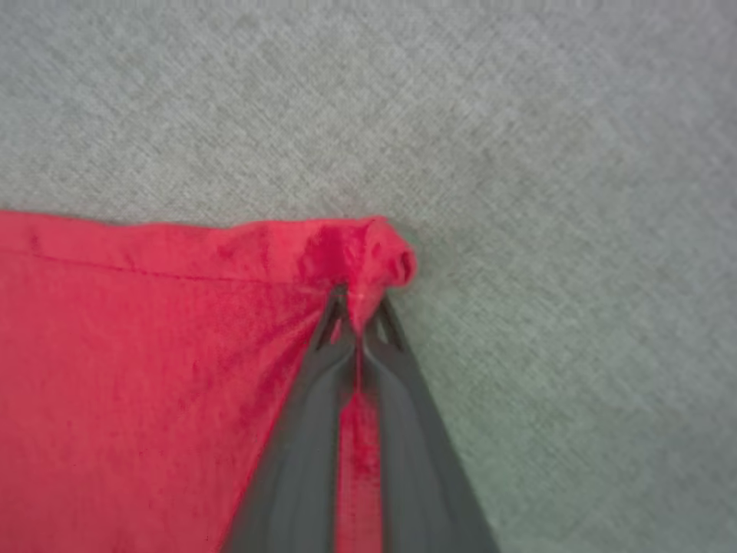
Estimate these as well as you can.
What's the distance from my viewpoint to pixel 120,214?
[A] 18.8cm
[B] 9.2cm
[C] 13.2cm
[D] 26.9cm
B
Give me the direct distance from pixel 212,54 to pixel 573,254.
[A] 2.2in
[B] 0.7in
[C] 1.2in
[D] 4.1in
D
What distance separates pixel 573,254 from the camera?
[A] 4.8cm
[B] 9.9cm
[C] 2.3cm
B
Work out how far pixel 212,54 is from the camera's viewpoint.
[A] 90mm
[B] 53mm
A
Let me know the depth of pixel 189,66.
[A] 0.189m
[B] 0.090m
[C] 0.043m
B
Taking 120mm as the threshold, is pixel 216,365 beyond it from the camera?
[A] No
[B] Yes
A
